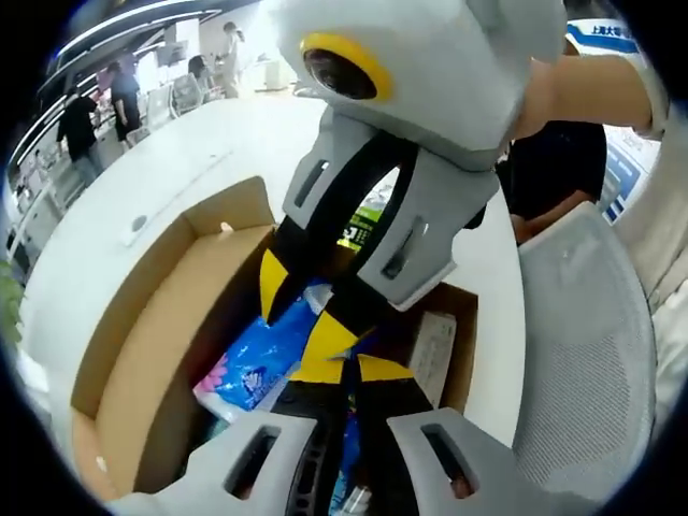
In this picture, how far from the camera is the spot at pixel (416, 339)? 142 mm.
Would you say the blue soft packet at (253, 371) lies more than 200 mm from where the camera is? Yes or no? No.
Please report the distance between the lens and the spot at pixel (436, 403). 112 mm.
How far away does the spot at pixel (470, 220) sit from the point where this was shot? 75 mm.
Measure the blue soft packet at (253, 371) to the spot at pixel (180, 318), straight line. 62 mm.
Estimate the real-world distance between the spot at pixel (470, 220) and the spot at pixel (216, 85). 3550 mm.
What is the depth value of the spot at pixel (180, 318)? 114 mm.
How much larger is the depth of the spot at pixel (216, 85) than that of the spot at pixel (341, 339)? 1904 mm.
